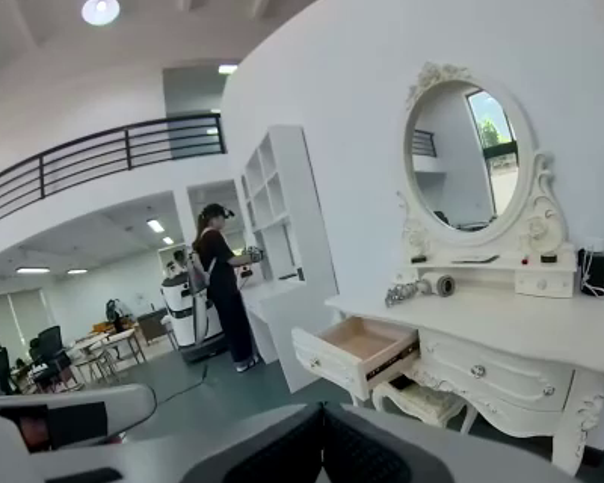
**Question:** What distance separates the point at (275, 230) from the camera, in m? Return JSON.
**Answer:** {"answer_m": 2.23}

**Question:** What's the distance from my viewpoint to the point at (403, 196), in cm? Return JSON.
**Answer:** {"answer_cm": 97}

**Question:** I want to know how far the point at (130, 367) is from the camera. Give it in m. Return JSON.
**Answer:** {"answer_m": 2.64}

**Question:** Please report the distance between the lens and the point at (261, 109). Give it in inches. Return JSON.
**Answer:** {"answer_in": 90}

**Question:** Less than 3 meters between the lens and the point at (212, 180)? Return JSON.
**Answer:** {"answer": false}

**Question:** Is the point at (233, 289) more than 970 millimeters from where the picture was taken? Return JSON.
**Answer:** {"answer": true}

